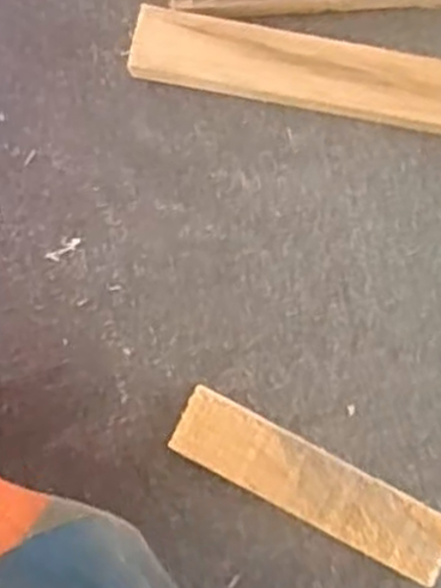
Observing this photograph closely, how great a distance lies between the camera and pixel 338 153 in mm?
500

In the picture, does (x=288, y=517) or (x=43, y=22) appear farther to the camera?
(x=43, y=22)

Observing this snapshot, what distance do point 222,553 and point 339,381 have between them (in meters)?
0.112

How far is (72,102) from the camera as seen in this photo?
1.696 feet

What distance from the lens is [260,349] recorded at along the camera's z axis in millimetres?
491

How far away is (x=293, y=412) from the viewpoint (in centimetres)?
48.5

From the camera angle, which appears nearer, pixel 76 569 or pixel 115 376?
pixel 76 569

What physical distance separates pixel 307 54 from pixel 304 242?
110mm

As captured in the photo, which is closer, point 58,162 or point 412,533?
point 412,533

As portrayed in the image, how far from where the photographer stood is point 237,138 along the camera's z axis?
1.654 ft

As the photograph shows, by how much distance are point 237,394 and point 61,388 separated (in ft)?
0.329

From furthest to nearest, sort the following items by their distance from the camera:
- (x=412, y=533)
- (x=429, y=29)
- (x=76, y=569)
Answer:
1. (x=429, y=29)
2. (x=412, y=533)
3. (x=76, y=569)

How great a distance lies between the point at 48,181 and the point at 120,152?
4.6 centimetres

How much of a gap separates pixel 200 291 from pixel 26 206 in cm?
11.6

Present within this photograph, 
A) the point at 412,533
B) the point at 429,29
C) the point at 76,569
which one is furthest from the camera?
the point at 429,29

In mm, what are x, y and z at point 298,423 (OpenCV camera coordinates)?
(44, 71, 484)

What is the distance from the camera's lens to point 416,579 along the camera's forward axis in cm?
45.4

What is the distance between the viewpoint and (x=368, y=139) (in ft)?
1.639

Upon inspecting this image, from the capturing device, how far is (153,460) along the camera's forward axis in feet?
1.603

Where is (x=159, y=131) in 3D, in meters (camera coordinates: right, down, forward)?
(-0.036, -0.097, 0.509)

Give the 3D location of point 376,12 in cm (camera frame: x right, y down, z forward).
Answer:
(9.5, -17.1, 50.9)

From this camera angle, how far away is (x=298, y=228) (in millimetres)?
498

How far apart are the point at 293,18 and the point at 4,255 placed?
0.223m
